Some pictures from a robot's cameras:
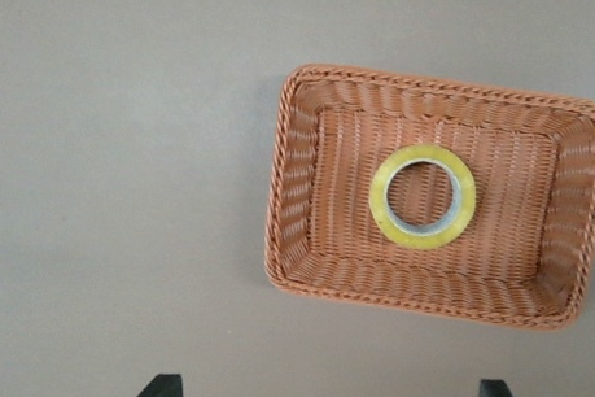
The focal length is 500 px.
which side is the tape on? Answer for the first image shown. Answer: Right
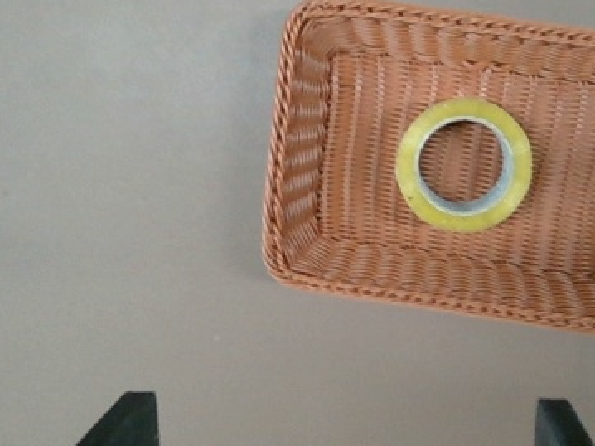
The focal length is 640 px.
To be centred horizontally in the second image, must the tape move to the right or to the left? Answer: Left
